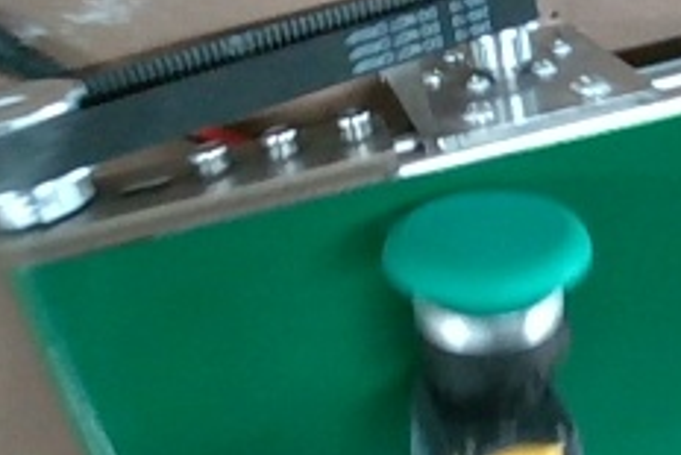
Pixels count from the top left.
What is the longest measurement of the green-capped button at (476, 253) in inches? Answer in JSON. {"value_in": 1.6}
